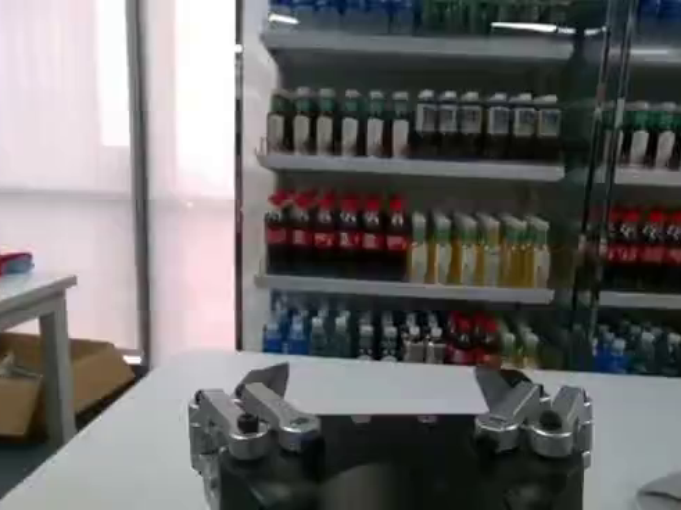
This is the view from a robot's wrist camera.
Pixel (110,190) appears at a camera distance of 2.1 m.
In the real scene, pixel (110,190) and pixel (136,142) are separated by 0.3 m, point to point.
The actual distance between pixel (135,306) and pixel (311,203) is close to 1.2 m.
The vector from pixel (250,313) to pixel (659,110) has a length of 1.3 m.
Pixel (311,203) is at a depth of 1.4 m.
In camera coordinates, pixel (126,133) has a depth of 2.0 m.
In camera coordinates, pixel (659,110) has a depth of 1.3 m.
